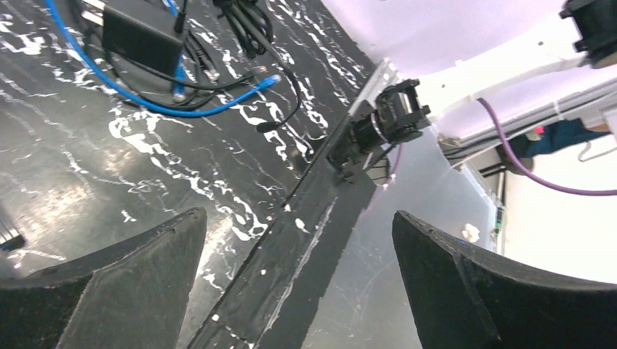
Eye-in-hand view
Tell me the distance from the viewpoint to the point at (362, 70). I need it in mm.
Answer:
about 693 millimetres
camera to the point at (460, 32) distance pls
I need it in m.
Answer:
about 0.657 metres
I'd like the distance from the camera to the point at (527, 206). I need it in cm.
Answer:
about 260.5 centimetres
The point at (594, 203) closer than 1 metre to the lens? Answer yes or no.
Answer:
no
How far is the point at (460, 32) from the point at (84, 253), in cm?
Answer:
about 75.1 centimetres
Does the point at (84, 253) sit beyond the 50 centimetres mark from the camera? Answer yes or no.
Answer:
no
